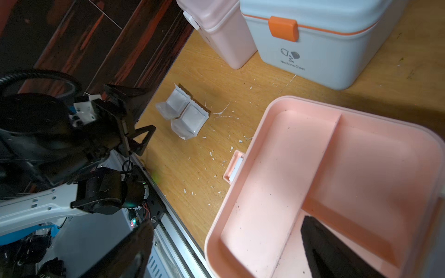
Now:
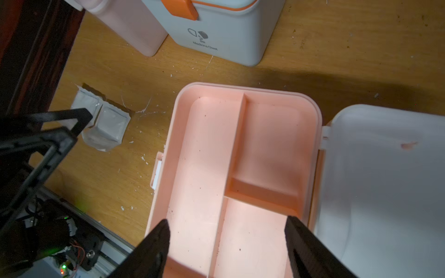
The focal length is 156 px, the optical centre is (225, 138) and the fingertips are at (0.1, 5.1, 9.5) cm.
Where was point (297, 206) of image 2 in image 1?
[392, 256]
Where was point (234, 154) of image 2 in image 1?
[318, 173]
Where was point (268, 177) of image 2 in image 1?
[354, 208]
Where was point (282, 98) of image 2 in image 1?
[391, 127]
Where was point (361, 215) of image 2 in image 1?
out of view
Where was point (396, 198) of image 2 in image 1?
out of view
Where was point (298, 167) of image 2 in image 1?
[397, 209]
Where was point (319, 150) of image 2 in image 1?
[439, 197]
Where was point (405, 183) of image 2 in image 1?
out of view
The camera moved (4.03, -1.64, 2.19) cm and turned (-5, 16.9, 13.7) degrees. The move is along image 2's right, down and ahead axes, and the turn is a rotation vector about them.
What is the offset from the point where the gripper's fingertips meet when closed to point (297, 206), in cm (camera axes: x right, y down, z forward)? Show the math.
Match in image 1: (392, 256)
Lens distortion: small
Without the rotation = (392, 256) rotated by (5, -16.9, -13.7) degrees = (325, 187)
Disparity in x = 325 - 297 = 28 px
Pixels from centre = 325 - 225 = 100 px
Depth = (focal length * move right - pixels from centre * move ahead) / disparity = (156 * 4.03 - 100 * 2.19) / 28 = (628.68 - 219) / 28 = 409.68 / 28 = 14.6 cm
Right of the camera ≈ 6.8 cm
Down from the camera ≈ 6.0 cm
Offset = (right, down, depth) - fingertips = (6.8, 6.0, 14.6) - (0.1, 5.1, 9.5) = (6.7, 0.9, 5.1) cm
Between the fingers? no
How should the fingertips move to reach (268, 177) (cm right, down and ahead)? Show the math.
Match in image 1: (354, 208)
Lens distortion: small
Without the rotation = (354, 208) rotated by (5, -16.9, -13.7) degrees = (297, 161)
Disparity in x = 297 - 268 = 29 px
Pixels from centre = 297 - 225 = 72 px
Depth = (focal length * move right - pixels from centre * move ahead) / disparity = (156 * 4.03 - 72 * 2.19) / 29 = (628.68 - 157.68) / 29 = 471 / 29 = 16.2 cm
Right of the camera ≈ 4.6 cm
Down from the camera ≈ 3.8 cm
Offset = (right, down, depth) - fingertips = (4.6, 3.8, 16.2) - (0.1, 5.1, 9.5) = (4.5, -1.3, 6.7) cm
Between the fingers? no
